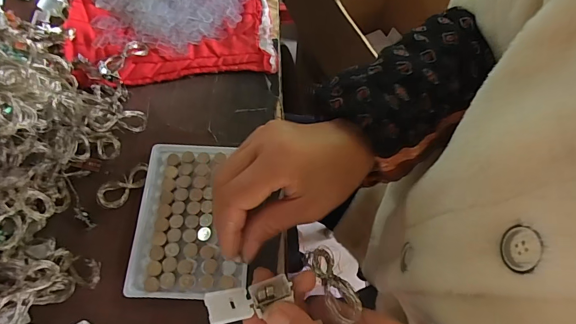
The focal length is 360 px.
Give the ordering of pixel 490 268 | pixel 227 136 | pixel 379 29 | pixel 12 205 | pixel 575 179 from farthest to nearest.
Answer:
pixel 379 29 > pixel 227 136 > pixel 12 205 > pixel 490 268 > pixel 575 179

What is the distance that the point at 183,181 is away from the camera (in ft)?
1.020

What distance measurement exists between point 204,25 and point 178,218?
0.692 feet

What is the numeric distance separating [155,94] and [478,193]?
29.9cm

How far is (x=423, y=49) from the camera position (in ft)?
0.952

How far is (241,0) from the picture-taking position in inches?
15.75

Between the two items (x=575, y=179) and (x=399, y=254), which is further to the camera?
(x=399, y=254)

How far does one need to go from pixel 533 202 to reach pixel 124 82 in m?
0.352

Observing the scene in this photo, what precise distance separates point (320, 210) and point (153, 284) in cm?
14.7

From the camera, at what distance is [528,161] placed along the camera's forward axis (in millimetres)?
183

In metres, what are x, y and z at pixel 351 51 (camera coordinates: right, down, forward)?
(0.168, -0.294, 0.957)

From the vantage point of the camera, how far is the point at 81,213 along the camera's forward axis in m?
0.304

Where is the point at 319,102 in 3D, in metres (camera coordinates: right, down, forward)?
(0.093, -0.174, 1.042)

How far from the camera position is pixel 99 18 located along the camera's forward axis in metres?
0.384

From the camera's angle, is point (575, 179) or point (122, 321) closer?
point (575, 179)

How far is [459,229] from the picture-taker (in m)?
0.215

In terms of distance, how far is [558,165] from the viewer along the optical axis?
6.69 inches

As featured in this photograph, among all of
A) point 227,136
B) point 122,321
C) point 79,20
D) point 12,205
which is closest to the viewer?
point 12,205

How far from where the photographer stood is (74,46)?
36.7 cm

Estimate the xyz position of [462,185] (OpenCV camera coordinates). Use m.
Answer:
(0.105, 0.014, 0.216)

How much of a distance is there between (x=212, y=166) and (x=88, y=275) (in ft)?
0.433

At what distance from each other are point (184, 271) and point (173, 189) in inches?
2.78

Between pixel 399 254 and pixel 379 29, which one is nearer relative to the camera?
pixel 399 254
